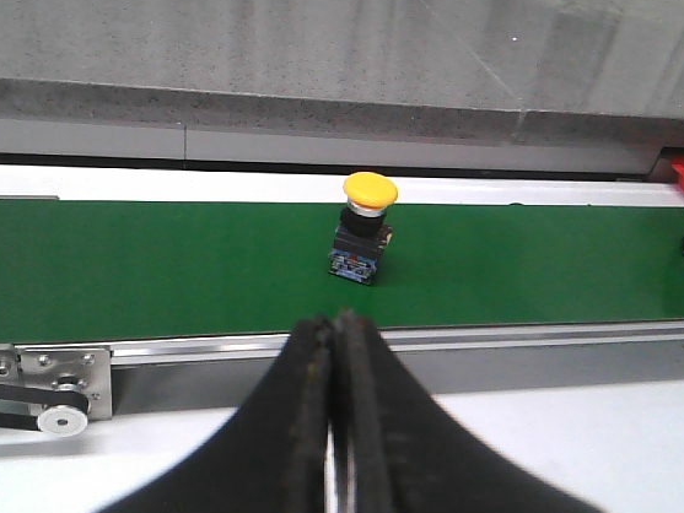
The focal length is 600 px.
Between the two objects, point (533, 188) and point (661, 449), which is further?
point (533, 188)

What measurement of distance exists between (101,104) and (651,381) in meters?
0.560

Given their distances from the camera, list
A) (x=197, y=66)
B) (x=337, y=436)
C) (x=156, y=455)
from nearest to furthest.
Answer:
(x=337, y=436) < (x=156, y=455) < (x=197, y=66)

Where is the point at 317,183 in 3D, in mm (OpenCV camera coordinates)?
(-28, -82, 672)

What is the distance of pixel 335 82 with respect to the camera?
66.5cm

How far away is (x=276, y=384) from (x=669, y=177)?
0.834m

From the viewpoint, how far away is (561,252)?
1.673 feet

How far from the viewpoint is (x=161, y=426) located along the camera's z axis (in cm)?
41.0

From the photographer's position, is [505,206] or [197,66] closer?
[505,206]

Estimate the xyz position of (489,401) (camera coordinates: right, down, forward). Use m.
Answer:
(0.112, 0.110, 0.470)

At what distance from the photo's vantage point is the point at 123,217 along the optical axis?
461 millimetres

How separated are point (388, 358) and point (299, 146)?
589mm

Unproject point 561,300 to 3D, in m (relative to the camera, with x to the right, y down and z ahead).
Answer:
(0.165, 0.032, 0.462)

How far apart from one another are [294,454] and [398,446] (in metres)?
0.013

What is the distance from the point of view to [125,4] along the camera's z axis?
2.506 ft

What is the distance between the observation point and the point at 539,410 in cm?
47.0

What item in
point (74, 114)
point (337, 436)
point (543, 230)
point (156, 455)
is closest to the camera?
point (337, 436)

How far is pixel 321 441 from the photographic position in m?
0.081

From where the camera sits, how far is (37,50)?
0.611 metres

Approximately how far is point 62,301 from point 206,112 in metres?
0.292

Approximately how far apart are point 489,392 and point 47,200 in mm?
373

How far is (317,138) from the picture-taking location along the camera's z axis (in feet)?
2.180

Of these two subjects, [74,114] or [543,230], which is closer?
[543,230]
